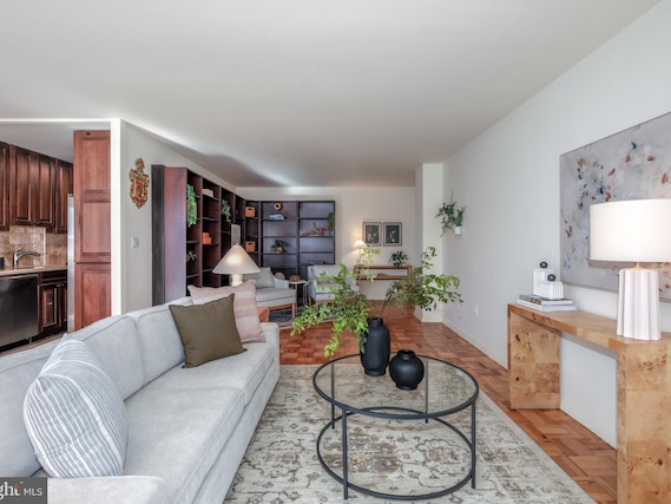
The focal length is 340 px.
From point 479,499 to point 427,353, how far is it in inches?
85.5

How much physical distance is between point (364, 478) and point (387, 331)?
29.8 inches

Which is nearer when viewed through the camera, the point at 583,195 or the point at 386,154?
the point at 583,195

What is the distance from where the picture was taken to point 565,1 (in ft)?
5.60

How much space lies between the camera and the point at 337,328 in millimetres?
1768

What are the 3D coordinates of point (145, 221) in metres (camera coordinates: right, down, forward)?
(-2.17, -0.35, 3.94)

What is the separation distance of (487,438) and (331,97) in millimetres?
2726

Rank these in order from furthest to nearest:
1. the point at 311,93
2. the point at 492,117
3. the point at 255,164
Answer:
the point at 255,164 > the point at 492,117 > the point at 311,93

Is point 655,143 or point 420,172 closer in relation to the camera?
point 655,143

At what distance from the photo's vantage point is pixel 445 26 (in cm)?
191

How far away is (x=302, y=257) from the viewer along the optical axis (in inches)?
282

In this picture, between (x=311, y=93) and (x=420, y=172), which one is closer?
(x=311, y=93)

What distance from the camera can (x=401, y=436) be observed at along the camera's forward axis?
2.10m

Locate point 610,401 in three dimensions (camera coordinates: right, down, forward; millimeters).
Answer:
(1676, 911, 2021)

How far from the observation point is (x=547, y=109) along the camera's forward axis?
8.60 ft

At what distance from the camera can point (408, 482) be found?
169cm

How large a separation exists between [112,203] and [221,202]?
6.12ft

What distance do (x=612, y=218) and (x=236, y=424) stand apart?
80.6 inches

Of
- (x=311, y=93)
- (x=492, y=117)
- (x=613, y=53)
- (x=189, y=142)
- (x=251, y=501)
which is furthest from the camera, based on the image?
(x=189, y=142)

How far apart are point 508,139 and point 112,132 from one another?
3.92 m

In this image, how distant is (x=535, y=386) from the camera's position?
8.01 ft

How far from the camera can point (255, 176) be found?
611 cm

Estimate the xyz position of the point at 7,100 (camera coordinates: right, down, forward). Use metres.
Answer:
(-2.87, -1.32, 3.03)
